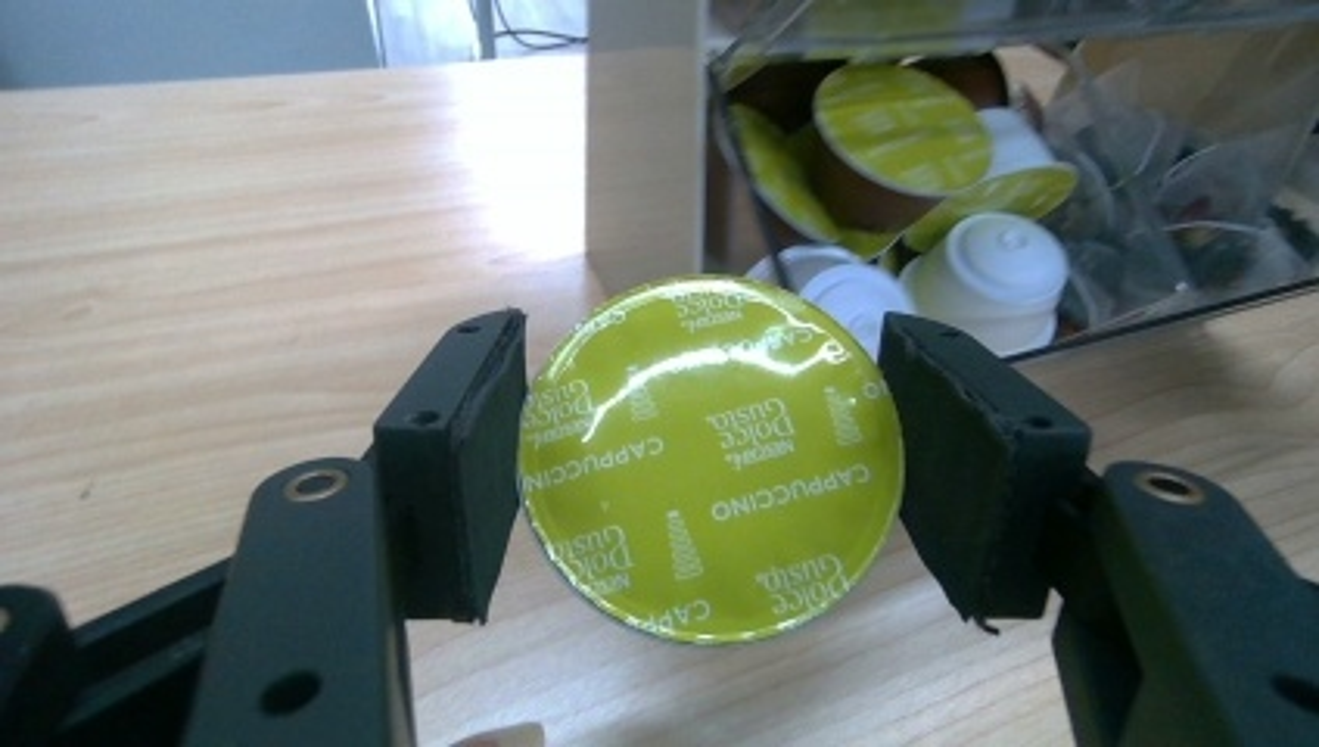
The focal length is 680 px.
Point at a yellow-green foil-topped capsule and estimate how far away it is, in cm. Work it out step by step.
Location: (710, 443)
Edges: (521, 460), (900, 460)
Span in the image = 900 − 521 = 379 px
Physical span ≈ 4.8 cm
Distance from the camera = focal length × physical span / span in the image = 680 × 4.8 / 379 = 8.6 cm
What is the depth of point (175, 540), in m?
0.198
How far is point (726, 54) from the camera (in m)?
0.161
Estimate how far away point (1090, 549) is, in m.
0.069
